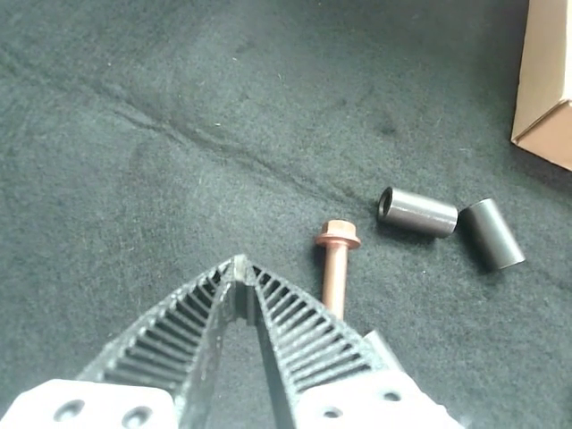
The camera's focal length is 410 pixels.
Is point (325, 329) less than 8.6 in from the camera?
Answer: yes
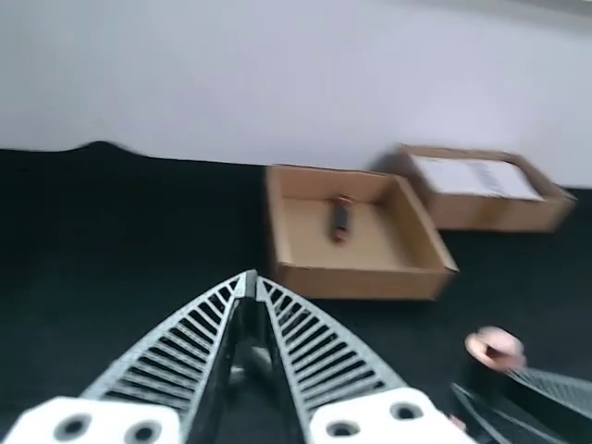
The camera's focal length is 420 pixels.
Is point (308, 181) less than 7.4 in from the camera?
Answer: no
